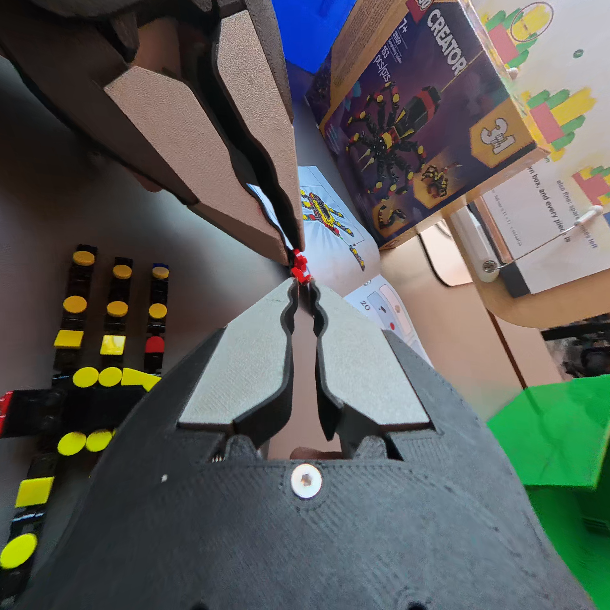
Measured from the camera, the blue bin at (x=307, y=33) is 10.7 in away.
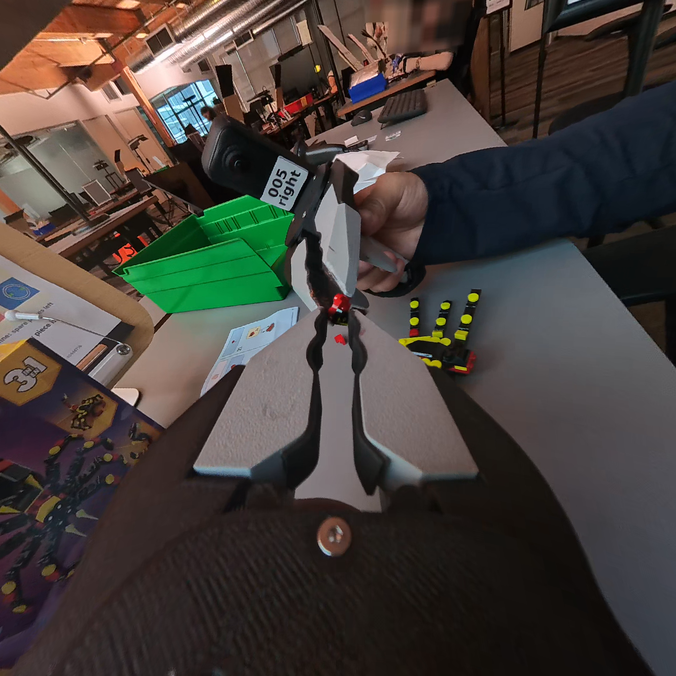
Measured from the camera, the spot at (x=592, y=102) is 44.6 in away.
